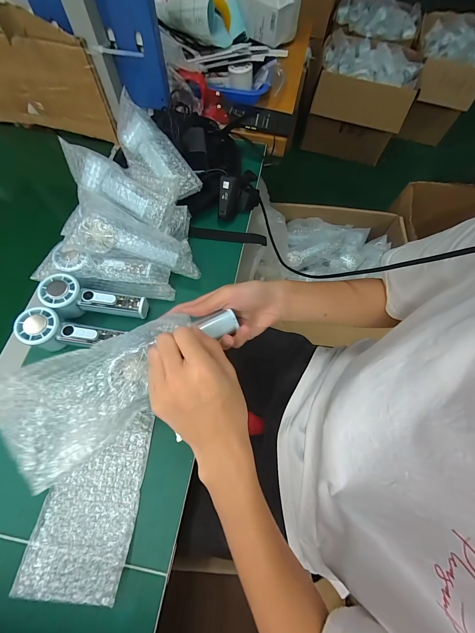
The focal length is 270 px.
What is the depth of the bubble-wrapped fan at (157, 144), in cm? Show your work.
Opposite edges: (120, 97), (198, 192)
Physical span ≈ 21.9 cm
Apparent span = √((198 − 120)² + (192 − 97)²) = 123 px
Distance from the camera = focal length × physical span / apparent span = 270 × 21.9 / 123 = 48.1 cm
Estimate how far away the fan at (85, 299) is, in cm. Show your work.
Opposite edges: (38, 285), (146, 318)
Physical span ≈ 18.5 cm
Apparent span = √((146 − 38)² + (318 − 285)²) = 113 px
Distance from the camera = focal length × physical span / apparent span = 270 × 18.5 / 113 = 44.2 cm
